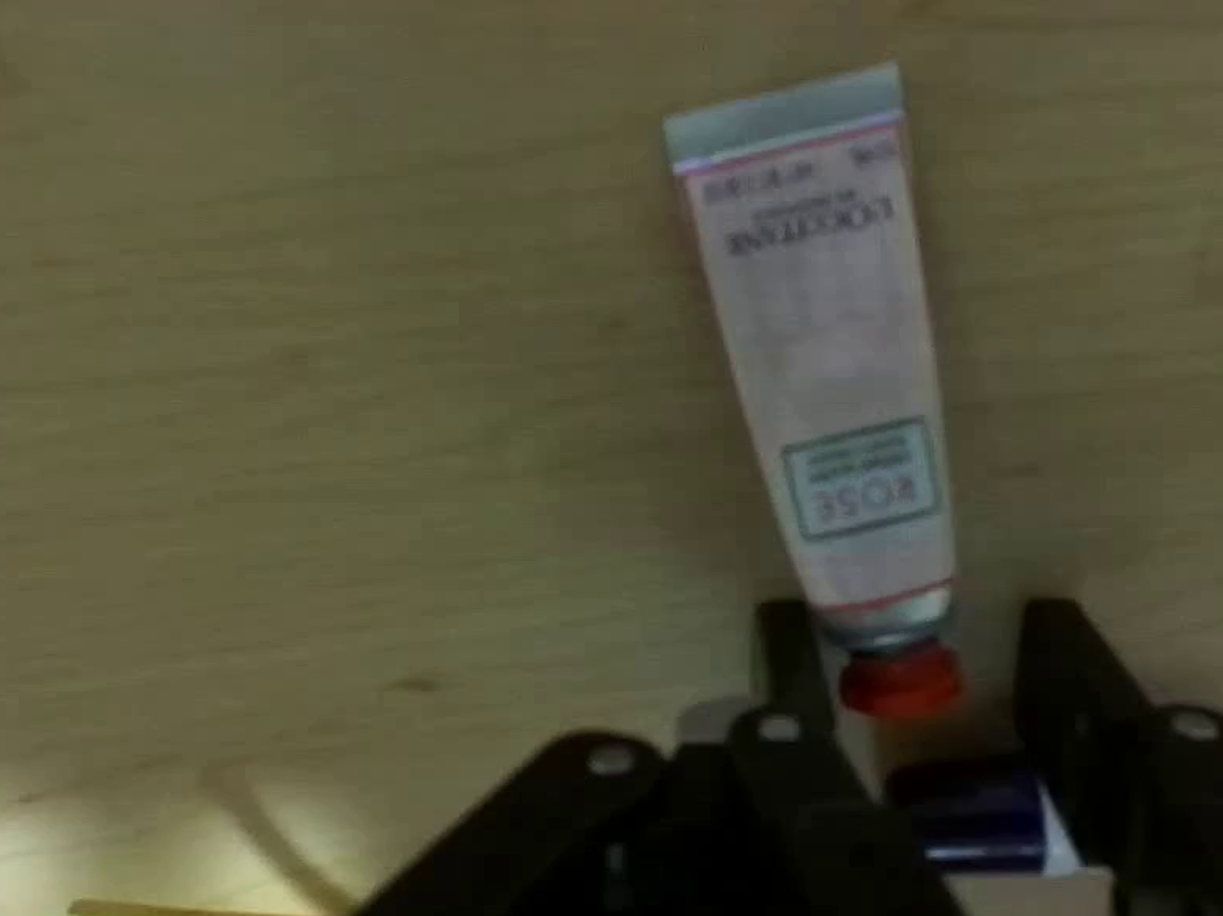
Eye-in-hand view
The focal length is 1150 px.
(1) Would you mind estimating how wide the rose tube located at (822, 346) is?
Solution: 1.0 inches
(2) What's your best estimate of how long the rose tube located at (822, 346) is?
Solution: 3.4 inches
